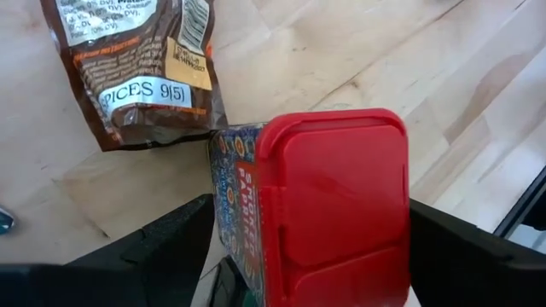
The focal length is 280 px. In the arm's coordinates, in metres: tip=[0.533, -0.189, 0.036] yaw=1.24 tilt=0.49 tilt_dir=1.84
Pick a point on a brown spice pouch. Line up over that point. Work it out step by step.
Brown spice pouch: pixel (136, 72)
Spot straight below the gripper: (301, 204)
Error right in the image ≈ -0.057 m
Error up in the image ≈ 0.049 m
Image right, in the arm's axes = (cos(yaw), sin(yaw)) = (cos(1.24), sin(1.24)) = (0.325, 0.946)
Image up, in the arm's axes = (-sin(yaw), cos(yaw)) = (-0.946, 0.325)
Move = error right · image right + error up · image up = -0.057 · (0.325, 0.946) + 0.049 · (-0.946, 0.325) = (-0.065, -0.038) m
Target = tip + move = (0.533, -0.189) + (-0.065, -0.038) = (0.468, -0.227) m
Distance to move = √((-0.065)² + (-0.038)²) = 0.075 m
Lined up before moving (within 0.02 m)? 0.075 ≥ 0.02, so no
